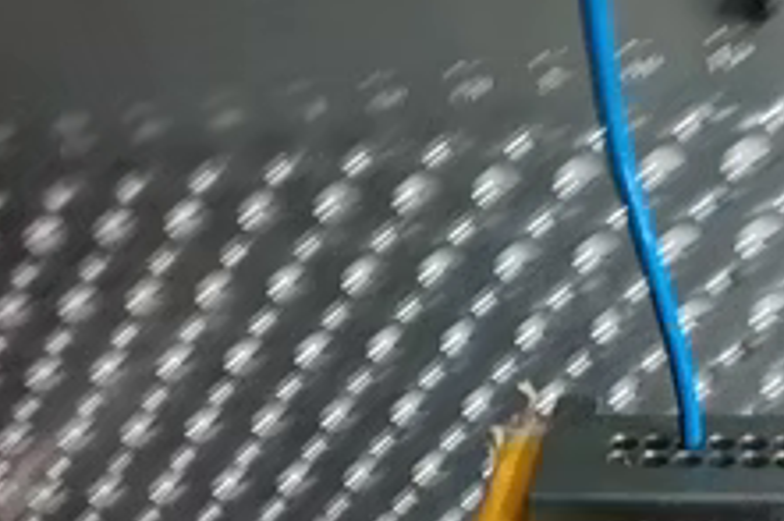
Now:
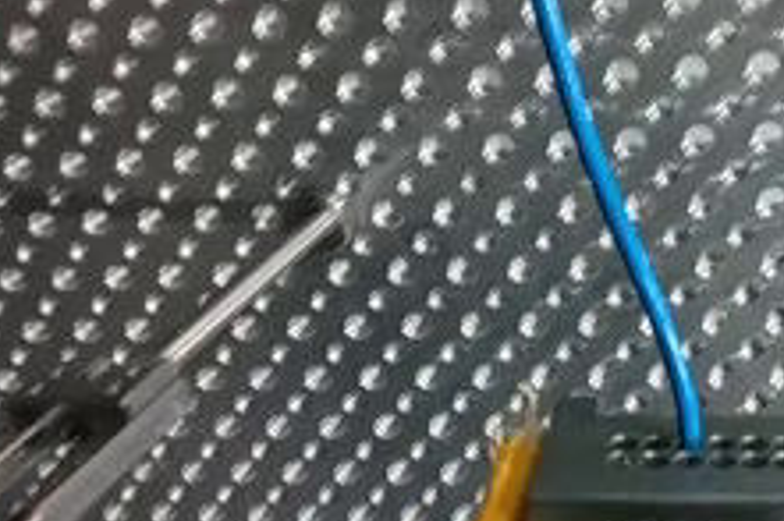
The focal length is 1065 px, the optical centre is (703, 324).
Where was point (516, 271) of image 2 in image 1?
out of view
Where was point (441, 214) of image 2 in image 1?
[98, 499]
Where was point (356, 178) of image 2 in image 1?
[5, 470]
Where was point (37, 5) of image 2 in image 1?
out of view
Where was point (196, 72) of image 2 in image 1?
out of view
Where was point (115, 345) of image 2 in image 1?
out of view
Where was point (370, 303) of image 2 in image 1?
out of view
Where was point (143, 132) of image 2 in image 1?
out of view
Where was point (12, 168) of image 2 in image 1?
out of view
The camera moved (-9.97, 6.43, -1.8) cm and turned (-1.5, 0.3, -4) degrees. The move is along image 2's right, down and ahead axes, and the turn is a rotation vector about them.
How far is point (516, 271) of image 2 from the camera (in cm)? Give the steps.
Same point in image 1: out of view, so can't triangulate
Depth by eye ≈ 33.8 cm
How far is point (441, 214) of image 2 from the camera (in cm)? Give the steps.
Same point in image 1: (98, 499)
Lens distortion: small
Corrected for the turn = (98, 499) rotated by (1.5, -0.3, 4) degrees = (83, 428)
Shift in x = 83 - 441 = -358 px
Pixels from centre = 83 - 703 = -620 px
Depth = (focal length · move right - pixels from centre · move ahead) / shift = (1065 · (-9.97) - (-620) · (-1.8)) / (-358) = (-10618.05 - 1116) / (-358) = -11734.05 / (-358) = 32.8 cm
